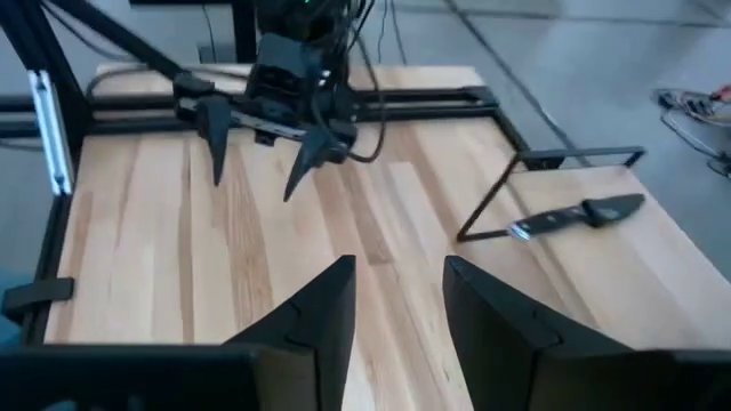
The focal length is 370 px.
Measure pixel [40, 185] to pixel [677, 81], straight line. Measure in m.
4.193 meters
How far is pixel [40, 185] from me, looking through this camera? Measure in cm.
48.7 centimeters
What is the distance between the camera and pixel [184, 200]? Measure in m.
0.514 meters
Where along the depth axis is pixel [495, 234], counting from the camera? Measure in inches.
22.9 inches
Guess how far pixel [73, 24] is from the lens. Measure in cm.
48.1 centimeters
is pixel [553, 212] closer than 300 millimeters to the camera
no
